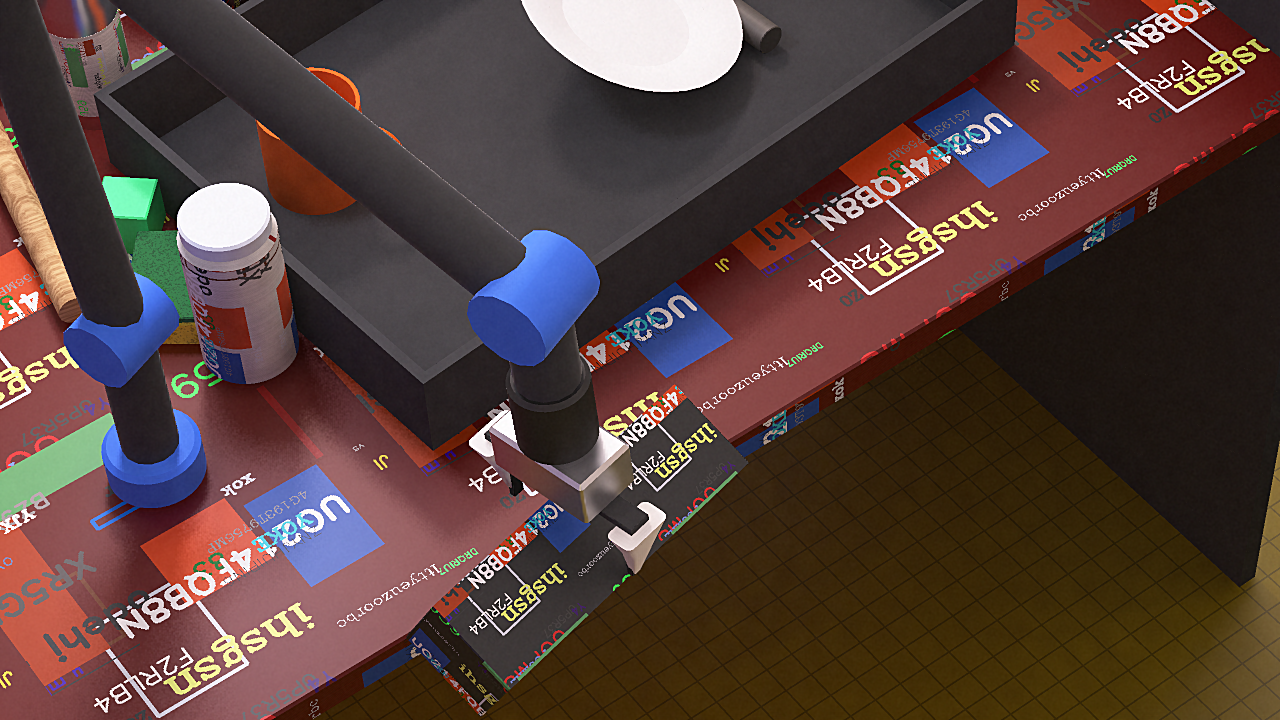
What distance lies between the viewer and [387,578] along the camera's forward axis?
85.56 inches

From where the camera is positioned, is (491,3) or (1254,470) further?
(1254,470)

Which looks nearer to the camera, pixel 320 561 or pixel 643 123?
pixel 320 561

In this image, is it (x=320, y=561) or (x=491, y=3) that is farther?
(x=491, y=3)

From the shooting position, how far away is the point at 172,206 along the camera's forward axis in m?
2.391

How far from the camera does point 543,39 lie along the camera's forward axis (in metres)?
2.512

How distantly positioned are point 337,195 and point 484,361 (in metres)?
0.238

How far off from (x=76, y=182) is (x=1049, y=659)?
1.221m

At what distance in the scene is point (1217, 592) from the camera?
2933 millimetres

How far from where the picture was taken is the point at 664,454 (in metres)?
1.992

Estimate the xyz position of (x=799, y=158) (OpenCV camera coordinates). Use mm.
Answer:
(121, -152, 2363)

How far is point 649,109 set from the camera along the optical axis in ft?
8.057

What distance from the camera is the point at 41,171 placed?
1.992 meters

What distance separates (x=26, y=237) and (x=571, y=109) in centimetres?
43.4

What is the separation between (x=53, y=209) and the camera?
2016 millimetres

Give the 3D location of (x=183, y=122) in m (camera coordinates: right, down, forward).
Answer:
(-0.360, -0.187, 2.467)

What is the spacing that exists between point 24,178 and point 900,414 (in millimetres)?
1018
